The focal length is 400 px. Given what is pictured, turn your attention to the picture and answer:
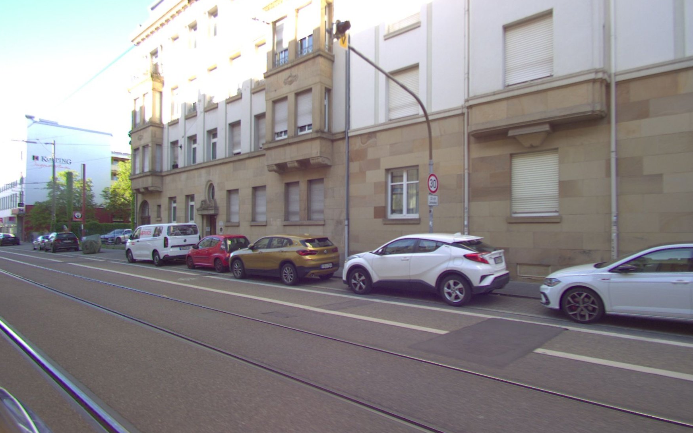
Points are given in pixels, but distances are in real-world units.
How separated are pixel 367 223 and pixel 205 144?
1324 cm

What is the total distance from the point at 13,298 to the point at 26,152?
6229 cm

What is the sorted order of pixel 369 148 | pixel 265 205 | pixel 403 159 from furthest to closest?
1. pixel 265 205
2. pixel 369 148
3. pixel 403 159

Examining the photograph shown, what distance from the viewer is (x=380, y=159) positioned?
1481 cm

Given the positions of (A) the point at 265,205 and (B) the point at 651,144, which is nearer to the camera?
(B) the point at 651,144

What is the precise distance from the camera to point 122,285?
1169cm

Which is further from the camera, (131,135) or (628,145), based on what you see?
(131,135)

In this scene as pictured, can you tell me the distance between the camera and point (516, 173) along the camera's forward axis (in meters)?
11.8

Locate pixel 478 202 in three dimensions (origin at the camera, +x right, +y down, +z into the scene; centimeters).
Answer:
(407, -41, 1230)

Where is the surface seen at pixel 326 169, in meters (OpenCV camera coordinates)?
(-0.84, -1.90, 16.69)

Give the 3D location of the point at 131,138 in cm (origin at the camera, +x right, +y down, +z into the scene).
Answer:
(-1565, -554, 2881)

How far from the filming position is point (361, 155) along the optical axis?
50.7 feet

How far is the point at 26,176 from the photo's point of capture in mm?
56552

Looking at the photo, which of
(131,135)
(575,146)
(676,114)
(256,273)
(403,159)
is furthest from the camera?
(131,135)

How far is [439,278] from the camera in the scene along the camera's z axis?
29.0 feet

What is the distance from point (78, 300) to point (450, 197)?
10.6m

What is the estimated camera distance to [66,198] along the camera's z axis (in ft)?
178

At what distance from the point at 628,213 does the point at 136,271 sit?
17121 millimetres

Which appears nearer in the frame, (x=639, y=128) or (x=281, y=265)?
(x=639, y=128)

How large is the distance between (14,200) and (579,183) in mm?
77294

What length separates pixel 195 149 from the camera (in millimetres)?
24840

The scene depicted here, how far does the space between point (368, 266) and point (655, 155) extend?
7315 mm

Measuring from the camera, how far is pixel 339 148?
640 inches
